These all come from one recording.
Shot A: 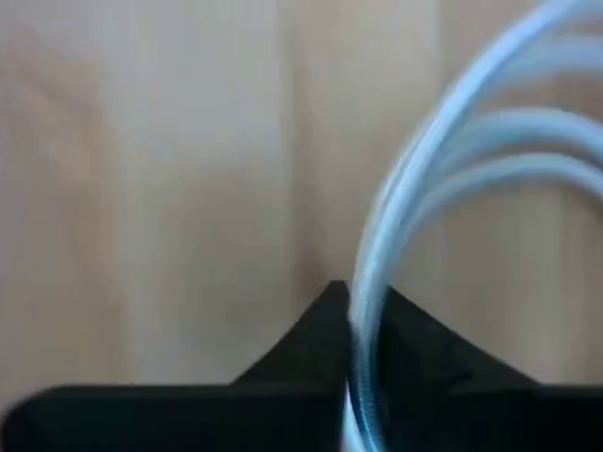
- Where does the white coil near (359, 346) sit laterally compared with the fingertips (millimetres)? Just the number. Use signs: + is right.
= -2
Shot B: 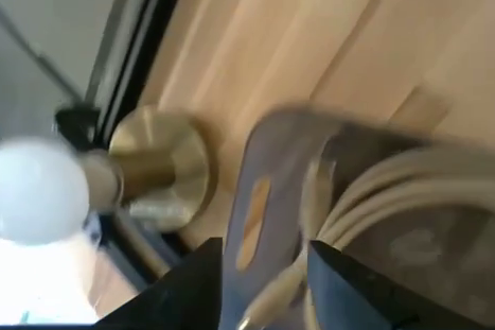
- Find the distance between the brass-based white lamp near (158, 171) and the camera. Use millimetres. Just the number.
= 268
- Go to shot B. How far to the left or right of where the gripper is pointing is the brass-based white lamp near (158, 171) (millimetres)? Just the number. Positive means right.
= -70
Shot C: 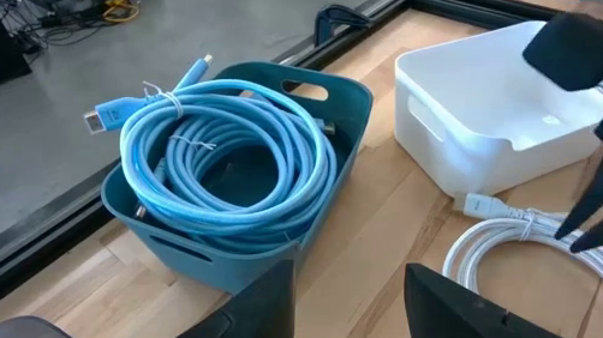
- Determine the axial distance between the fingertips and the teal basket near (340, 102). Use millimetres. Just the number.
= 273
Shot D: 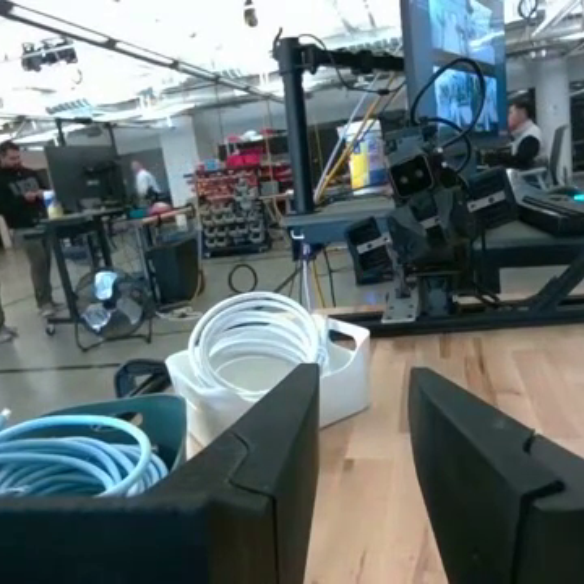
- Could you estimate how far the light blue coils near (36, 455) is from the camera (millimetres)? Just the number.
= 394
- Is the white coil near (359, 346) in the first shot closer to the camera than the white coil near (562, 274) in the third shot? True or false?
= true
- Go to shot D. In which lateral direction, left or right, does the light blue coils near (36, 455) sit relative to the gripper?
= left
